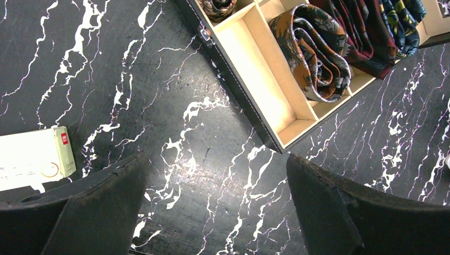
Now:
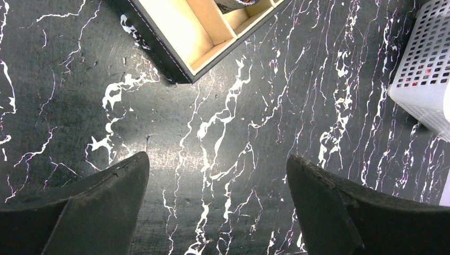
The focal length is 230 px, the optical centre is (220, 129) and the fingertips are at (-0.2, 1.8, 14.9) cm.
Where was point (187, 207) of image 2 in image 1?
[224, 215]
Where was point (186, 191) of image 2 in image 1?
[227, 201]
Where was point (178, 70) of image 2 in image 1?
[246, 101]
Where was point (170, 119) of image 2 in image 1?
[229, 138]
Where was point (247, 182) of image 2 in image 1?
[281, 210]
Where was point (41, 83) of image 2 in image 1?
[148, 92]
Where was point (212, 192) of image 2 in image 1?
[248, 209]
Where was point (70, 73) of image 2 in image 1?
[168, 88]
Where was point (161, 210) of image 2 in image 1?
[203, 211]
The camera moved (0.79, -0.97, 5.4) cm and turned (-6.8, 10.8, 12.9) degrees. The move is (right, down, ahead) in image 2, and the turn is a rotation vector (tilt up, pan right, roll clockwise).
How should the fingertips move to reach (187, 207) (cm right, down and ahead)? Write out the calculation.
Match in image 1: (224, 215)
Lens distortion: small
With the camera's turn undone = (224, 215) rotated by (6.8, -10.8, -12.9) degrees = (197, 188)
Disparity in y = 188 − 207 = -19 px
Pixels from centre = 188 − 129 = 59 px
Depth = (focal length × move down − pixels from centre × move ahead) / disparity = (230 × (-0.97) − 59 × 5.4) / (-19) = (-223.1 − 318.6) / (-19) = -541.7 / (-19) = 28.5 cm
Right of the camera = (x − centre x) × depth / focal length = (187 − 220) × 28.5 / 230 = -4.1 cm
Down from the camera = (y − centre y) × depth / focal length = (207 − 129) × 28.5 / 230 = 9.7 cm
From the fingertips = (right, down, depth) − fingertips = (-4.1, 9.7, 28.5) − (-0.2, 1.8, 14.9) = (-3.9, 7.9, 13.6) cm
Between the fingers? no
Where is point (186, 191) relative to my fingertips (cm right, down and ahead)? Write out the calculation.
Match in image 1: (227, 201)
Lens distortion: small
With the camera's turn undone = (227, 201) rotated by (6.8, -10.8, -12.9) degrees = (197, 174)
Disparity in y = 174 − 191 = -17 px
Pixels from centre = 174 − 129 = 45 px
Depth = (focal length × move down − pixels from centre × move ahead) / disparity = (230 × (-0.97) − 45 × 5.4) / (-17) = (-223.1 − 243) / (-17) = -466.1 / (-17) = 27.4 cm
Right of the camera = (x − centre x) × depth / focal length = (186 − 220) × 27.4 / 230 = -4.1 cm
Down from the camera = (y − centre y) × depth / focal length = (191 − 129) × 27.4 / 230 = 7.4 cm
From the fingertips = (right, down, depth) − fingertips = (-4.1, 7.4, 27.4) − (-0.2, 1.8, 14.9) = (-3.9, 5.6, 12.5) cm
Between the fingers? no
